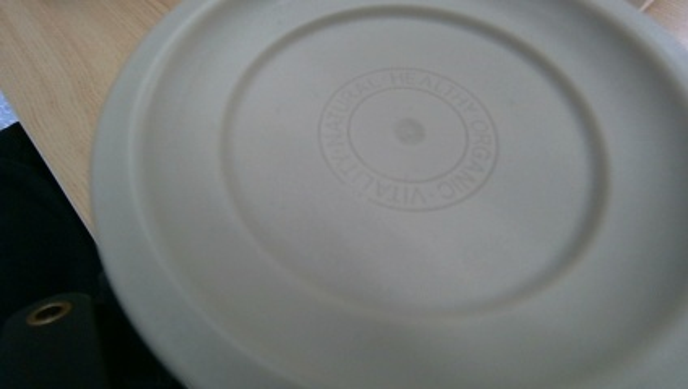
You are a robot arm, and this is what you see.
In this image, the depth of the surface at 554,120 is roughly 11.9 cm.
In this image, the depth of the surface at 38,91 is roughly 16.5 cm.
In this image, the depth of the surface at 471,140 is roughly 11.1 cm.
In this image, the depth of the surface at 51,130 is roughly 15.4 cm.
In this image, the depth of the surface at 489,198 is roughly 10.0 cm.
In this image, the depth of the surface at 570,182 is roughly 10.4 cm.
